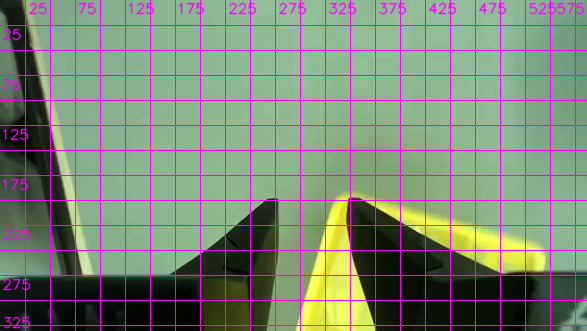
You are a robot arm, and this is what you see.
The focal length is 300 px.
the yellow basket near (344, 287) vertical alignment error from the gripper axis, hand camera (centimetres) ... 10.7 down
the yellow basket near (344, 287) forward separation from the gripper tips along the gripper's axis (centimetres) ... 7.9
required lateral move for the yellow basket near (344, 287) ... right
